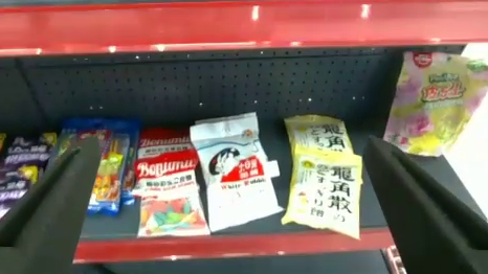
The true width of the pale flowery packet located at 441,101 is 0.156m.
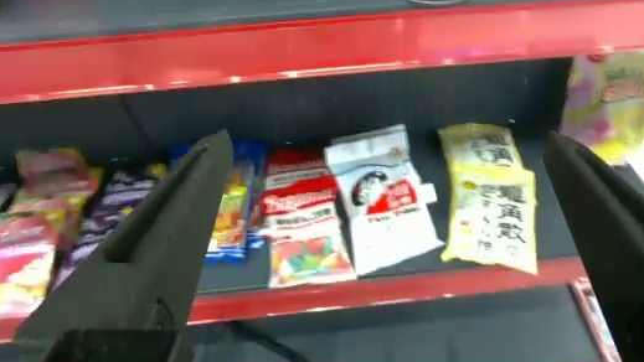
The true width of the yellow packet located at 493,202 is 0.126m.
